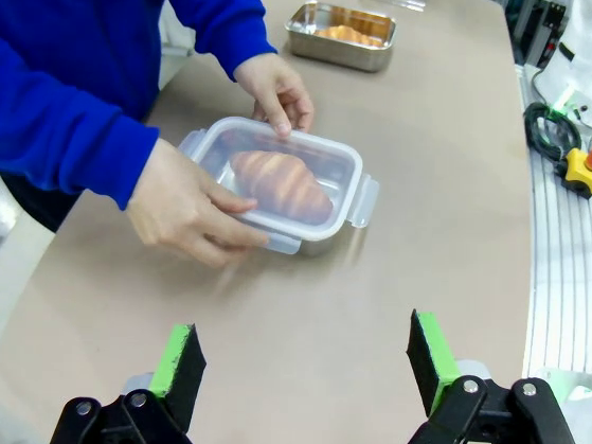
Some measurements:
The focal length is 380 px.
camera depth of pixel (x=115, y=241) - 17.3 inches.
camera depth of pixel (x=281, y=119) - 17.3 inches.
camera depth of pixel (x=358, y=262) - 17.0 inches.
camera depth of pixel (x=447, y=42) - 27.0 inches.
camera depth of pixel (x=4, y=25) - 11.6 inches.
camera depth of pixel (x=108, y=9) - 15.6 inches.
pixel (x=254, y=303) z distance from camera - 15.9 inches.
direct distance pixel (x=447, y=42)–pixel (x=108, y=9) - 24.8 inches.
